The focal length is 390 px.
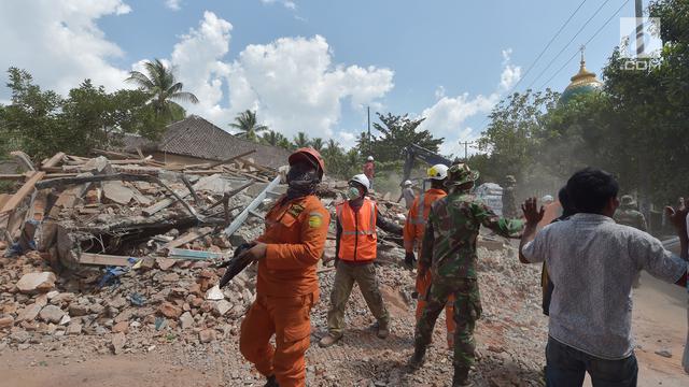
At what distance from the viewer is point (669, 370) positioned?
12.5 feet

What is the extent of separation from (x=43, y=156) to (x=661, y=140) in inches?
811

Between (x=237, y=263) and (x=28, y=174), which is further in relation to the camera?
(x=28, y=174)

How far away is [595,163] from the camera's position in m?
14.4

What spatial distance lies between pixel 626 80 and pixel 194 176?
38.7 feet

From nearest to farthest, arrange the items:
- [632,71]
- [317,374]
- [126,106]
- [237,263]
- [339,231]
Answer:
[237,263], [317,374], [339,231], [632,71], [126,106]

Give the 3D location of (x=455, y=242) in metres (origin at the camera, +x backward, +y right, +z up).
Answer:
(-2.95, 0.84, -0.37)

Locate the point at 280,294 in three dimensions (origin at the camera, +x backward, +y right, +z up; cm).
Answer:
(-242, -40, -62)

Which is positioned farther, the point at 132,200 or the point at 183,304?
the point at 132,200

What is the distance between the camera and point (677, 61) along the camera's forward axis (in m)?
8.63

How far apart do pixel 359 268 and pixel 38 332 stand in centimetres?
368

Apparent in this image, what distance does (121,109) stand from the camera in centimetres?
1678

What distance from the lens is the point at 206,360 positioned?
12.2 feet

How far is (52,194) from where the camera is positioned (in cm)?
784

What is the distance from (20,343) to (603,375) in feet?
17.2

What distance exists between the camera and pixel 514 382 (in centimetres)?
322

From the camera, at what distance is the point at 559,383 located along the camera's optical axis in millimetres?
1893

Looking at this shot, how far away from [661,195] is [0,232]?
15469 mm

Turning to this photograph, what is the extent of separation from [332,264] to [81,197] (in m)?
5.55

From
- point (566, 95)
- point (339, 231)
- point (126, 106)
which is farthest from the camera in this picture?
point (566, 95)

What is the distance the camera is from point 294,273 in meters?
2.44

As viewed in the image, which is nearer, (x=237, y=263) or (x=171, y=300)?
(x=237, y=263)

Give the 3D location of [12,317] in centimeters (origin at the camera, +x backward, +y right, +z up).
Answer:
(-452, -385, -144)
